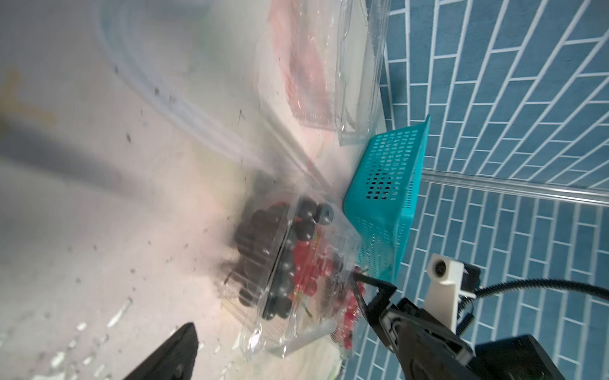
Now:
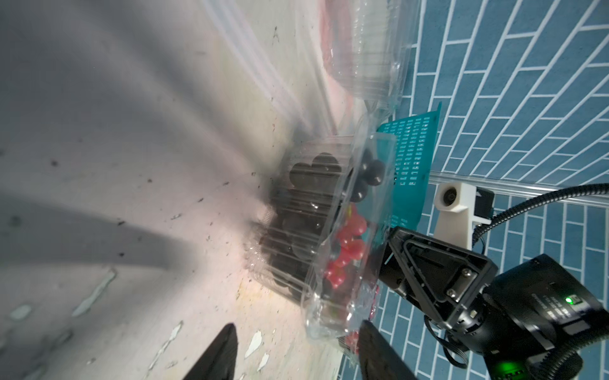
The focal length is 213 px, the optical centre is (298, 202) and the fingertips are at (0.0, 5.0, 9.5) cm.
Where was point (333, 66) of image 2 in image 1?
[303, 114]
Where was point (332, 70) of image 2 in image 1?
[302, 117]
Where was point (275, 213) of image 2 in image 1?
[239, 253]
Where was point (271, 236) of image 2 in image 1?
[236, 273]
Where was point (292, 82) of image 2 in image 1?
[260, 142]
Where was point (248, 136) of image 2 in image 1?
[222, 193]
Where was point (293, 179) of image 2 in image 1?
[254, 225]
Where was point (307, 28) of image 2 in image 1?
[272, 96]
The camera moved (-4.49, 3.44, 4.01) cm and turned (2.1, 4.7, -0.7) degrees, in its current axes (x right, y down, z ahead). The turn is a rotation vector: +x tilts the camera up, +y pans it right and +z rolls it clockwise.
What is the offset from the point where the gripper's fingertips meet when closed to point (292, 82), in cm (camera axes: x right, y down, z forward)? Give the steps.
In image 1: (260, 142)
Lens distortion: small
With the camera's turn undone = (260, 142) rotated by (-2.1, -4.7, 0.7) degrees = (243, 149)
Disparity in y = 149 - 82 = 67 px
Pixels from centre = 149 - 202 = -53 px
Depth = (focal length × move down - pixels from centre × move ahead) / disparity = (213 × 3.44 - (-53) × 4.01) / 67 = (732.72 - (-212.53)) / 67 = 945.25 / 67 = 14.1 cm
Right of the camera ≈ -0.4 cm
Down from the camera ≈ -7.4 cm
From the fingertips = (right, down, depth) - fingertips = (-0.4, -7.4, 14.1) - (0.0, 5.0, 9.5) = (-0.4, -12.4, 4.6) cm
Is that point where the fingertips would close? no
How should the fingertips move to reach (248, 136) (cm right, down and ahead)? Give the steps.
In image 1: (222, 193)
Lens distortion: small
With the camera's turn undone = (222, 193) rotated by (-2.1, -4.7, 0.7) degrees = (202, 200)
Disparity in y = 200 - 136 = 64 px
Pixels from centre = 200 - 202 = -2 px
Depth = (focal length × move down - pixels from centre × move ahead) / disparity = (213 × 3.44 - (-2) × 4.01) / 64 = (732.72 - (-8.02)) / 64 = 740.74 / 64 = 11.6 cm
Right of the camera ≈ -2.7 cm
Down from the camera ≈ -3.3 cm
From the fingertips = (right, down, depth) - fingertips = (-2.7, -3.3, 11.6) - (0.0, 5.0, 9.5) = (-2.7, -8.3, 2.1) cm
Is that point where the fingertips would close? no
